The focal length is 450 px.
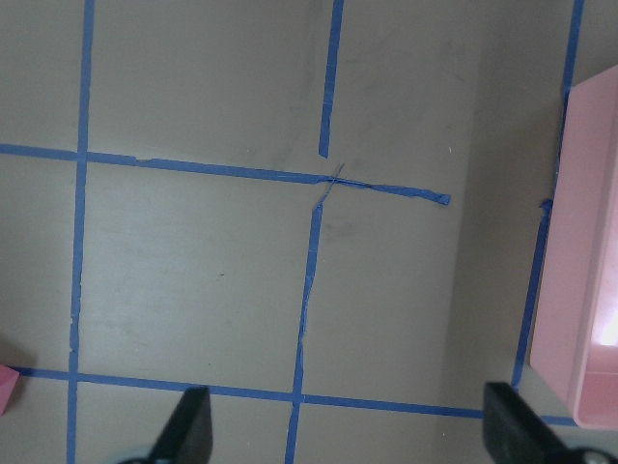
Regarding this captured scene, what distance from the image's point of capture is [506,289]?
0.474 meters

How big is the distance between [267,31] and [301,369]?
350 mm

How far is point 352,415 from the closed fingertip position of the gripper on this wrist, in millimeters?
364

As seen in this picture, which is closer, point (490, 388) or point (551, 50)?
point (490, 388)

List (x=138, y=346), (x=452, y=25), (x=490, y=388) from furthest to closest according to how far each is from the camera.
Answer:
(x=138, y=346) > (x=452, y=25) > (x=490, y=388)

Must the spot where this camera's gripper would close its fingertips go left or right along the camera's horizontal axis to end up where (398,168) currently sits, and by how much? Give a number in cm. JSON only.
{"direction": "right", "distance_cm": 7.7}

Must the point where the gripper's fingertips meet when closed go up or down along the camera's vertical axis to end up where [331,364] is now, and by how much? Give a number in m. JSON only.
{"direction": "down", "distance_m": 0.084}

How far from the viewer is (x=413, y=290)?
47.5 cm

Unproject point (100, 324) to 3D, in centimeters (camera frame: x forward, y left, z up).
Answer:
(48.0, 22.4, -9.7)

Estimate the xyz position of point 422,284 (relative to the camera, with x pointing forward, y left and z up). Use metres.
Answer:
(0.474, -0.118, -0.054)

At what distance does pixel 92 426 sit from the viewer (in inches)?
19.52

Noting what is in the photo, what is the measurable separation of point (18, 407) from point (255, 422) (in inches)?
10.33

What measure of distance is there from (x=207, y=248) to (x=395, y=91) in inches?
9.82

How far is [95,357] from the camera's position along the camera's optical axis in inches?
19.10

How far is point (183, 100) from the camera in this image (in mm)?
447

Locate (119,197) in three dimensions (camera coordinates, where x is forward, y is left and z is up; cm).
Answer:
(46.1, 19.6, 3.7)

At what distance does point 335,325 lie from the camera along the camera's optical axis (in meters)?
0.480

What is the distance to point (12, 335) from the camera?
1.581 ft

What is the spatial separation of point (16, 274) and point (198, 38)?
0.310m

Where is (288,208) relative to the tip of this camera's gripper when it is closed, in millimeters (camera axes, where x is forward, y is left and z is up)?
(302, 35, 84)

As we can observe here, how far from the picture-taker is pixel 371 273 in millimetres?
472

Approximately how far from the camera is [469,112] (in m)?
0.449

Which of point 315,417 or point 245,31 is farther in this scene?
point 315,417

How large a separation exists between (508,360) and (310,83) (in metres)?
0.359

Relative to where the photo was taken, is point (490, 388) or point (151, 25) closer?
point (490, 388)

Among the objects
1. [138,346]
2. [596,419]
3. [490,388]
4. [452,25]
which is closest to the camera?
[490,388]

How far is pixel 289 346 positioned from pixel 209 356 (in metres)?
0.087
